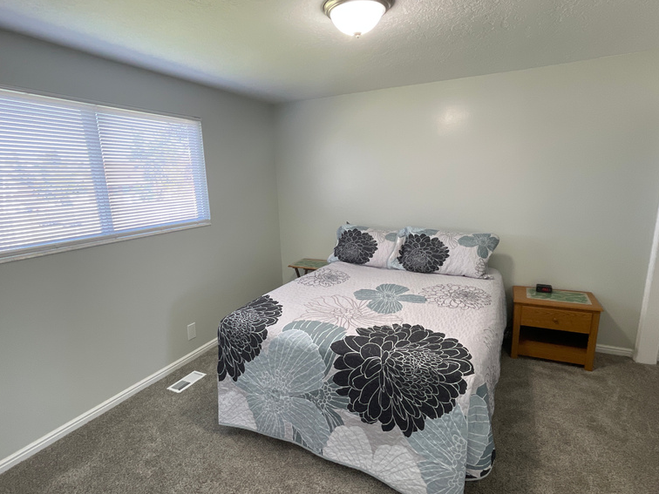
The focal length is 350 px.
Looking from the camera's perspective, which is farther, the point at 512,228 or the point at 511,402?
the point at 512,228

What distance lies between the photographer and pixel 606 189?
263cm

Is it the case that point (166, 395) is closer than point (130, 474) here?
No

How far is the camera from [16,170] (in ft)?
5.77

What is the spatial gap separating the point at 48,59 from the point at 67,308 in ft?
4.52

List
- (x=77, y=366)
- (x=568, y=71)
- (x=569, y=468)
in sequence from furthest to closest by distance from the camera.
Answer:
(x=568, y=71) → (x=77, y=366) → (x=569, y=468)

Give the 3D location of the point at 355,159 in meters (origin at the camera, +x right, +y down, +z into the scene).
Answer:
(0.25, -0.85, 3.43)

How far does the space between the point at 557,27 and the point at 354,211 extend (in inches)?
80.1

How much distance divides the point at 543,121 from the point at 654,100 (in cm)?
63

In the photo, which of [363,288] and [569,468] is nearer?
[569,468]

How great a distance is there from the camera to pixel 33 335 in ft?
6.02

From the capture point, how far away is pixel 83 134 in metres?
2.07

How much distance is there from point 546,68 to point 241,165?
258 centimetres

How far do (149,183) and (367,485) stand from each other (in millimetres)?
2351

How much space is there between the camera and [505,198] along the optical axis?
291 cm

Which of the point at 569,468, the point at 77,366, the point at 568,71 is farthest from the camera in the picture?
the point at 568,71

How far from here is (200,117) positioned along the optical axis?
2829 mm

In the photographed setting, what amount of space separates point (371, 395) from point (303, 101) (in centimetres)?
296

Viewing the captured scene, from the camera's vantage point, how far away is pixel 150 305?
8.15 feet

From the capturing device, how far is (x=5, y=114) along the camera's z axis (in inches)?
68.0

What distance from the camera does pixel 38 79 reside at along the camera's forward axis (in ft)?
6.02

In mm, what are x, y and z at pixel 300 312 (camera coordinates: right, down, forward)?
(-176, 392, 2024)

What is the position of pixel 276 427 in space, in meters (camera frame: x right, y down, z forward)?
(-0.29, 0.99, 1.84)
